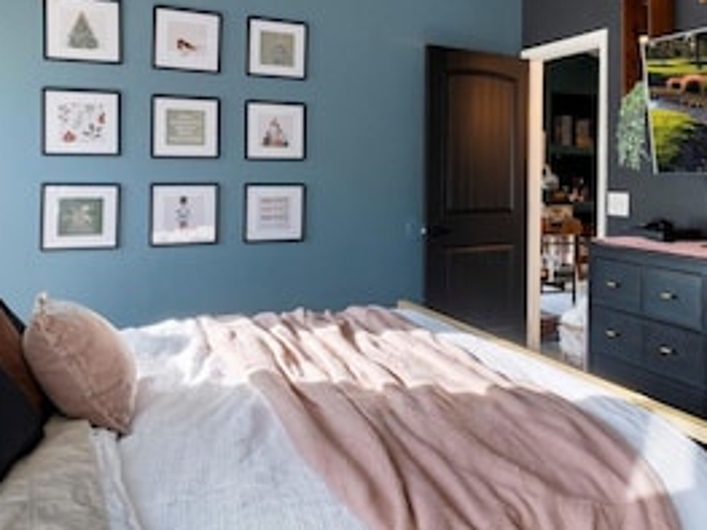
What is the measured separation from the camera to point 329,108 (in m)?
4.51

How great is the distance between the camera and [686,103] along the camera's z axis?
115 inches

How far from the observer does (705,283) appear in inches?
103

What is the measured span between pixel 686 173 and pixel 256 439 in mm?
2491

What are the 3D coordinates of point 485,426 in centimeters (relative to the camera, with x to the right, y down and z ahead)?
(31, 36, 170)

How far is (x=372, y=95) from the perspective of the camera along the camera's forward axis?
15.0ft

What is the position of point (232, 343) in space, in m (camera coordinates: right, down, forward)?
(-0.35, 0.23, 2.58)

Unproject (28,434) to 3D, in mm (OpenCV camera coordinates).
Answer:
(-609, 320, 1730)

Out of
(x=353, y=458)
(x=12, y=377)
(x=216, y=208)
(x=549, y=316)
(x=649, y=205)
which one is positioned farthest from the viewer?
(x=549, y=316)

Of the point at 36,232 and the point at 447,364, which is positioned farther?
the point at 36,232

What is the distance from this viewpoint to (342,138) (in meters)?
4.55

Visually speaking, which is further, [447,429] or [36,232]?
[36,232]

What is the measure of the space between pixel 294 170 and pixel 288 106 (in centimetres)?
38

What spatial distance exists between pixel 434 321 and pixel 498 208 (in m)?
2.01

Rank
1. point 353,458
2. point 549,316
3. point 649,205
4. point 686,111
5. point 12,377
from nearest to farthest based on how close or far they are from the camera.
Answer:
1. point 353,458
2. point 12,377
3. point 686,111
4. point 649,205
5. point 549,316

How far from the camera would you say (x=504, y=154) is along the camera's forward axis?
463cm

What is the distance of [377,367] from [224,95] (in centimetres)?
260

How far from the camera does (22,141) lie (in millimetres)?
4167

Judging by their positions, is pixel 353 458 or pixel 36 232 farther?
pixel 36 232

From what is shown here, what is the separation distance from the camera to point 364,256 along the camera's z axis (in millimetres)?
4654

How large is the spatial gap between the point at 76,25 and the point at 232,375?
2637mm

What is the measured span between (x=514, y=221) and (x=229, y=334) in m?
2.49

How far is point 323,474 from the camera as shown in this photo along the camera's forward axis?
1.53m
